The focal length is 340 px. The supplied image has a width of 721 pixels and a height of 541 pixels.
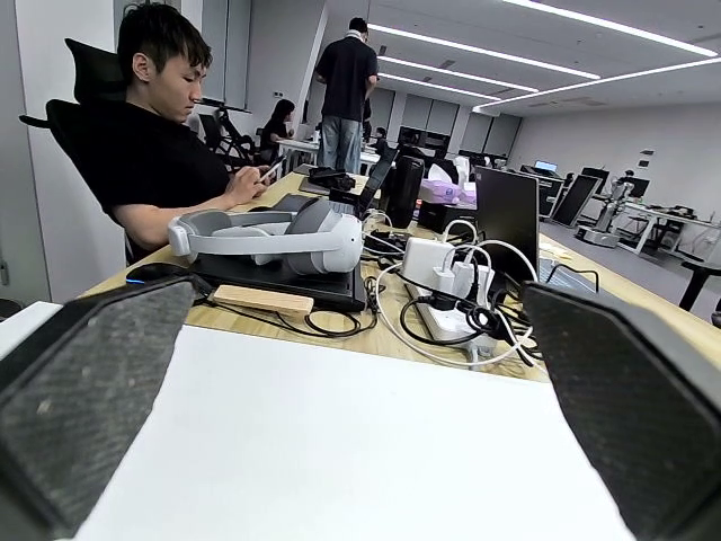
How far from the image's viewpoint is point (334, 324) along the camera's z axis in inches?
18.08

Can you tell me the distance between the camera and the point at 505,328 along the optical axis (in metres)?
0.446

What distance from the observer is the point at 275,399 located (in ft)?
1.011

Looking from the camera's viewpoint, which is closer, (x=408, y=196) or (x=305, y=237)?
(x=305, y=237)

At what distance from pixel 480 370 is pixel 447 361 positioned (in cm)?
4.6

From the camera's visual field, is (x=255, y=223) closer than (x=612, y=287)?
Yes

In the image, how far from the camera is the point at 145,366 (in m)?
0.071

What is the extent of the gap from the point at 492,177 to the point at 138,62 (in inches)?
34.08

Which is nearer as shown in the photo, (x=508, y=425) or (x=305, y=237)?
(x=508, y=425)

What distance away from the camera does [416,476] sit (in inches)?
10.38

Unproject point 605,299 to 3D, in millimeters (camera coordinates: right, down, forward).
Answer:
(47, 4, 64)

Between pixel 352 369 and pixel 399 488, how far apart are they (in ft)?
0.440

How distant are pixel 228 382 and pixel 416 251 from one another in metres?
0.342

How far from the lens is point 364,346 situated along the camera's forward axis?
42.8cm

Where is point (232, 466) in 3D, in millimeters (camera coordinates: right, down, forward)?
(-90, 133, 243)

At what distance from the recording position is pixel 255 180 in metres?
0.998

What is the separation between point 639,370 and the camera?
5.3 cm

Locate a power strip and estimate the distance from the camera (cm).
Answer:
[447, 322], 46.9 cm
